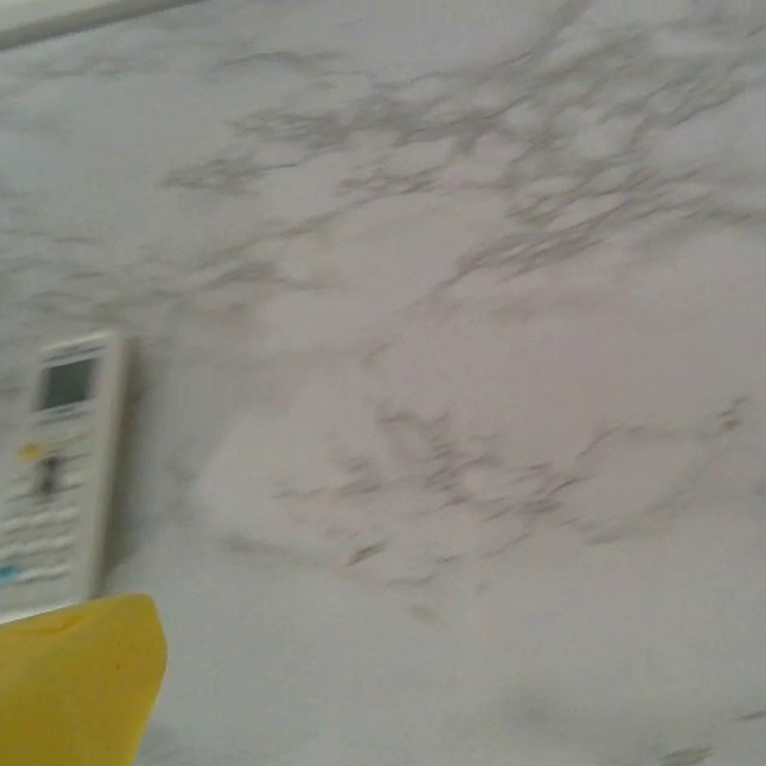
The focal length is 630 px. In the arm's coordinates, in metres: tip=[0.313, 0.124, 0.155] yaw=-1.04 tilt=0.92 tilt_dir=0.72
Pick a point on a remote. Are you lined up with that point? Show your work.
Remote: at (47, 562)
Going straight down, the gripper lands at: (568, 672)
Gap right in the image ~ -0.211 m
Gap up in the image ~ 0.040 m
Image right, in the arm's axes = (cos(yaw), sin(yaw)) = (cos(-1.04), sin(-1.04)) = (0.506, -0.862)
Image up, in the arm's axes = (-sin(yaw), cos(yaw)) = (0.862, 0.506)
Move = gap right * image right + gap up * image up = -0.211 * (0.506, -0.862) + 0.040 * (0.862, 0.506) = (-0.072, 0.202) m
New position = tip + move = (0.313, 0.124) + (-0.072, 0.202) = (0.241, 0.326) m
Length of the move = sqrt((-0.072)**2 + 0.202**2) = 0.214 m
Lined up (within 0.02 m)? 0.214 >= 0.02, so no
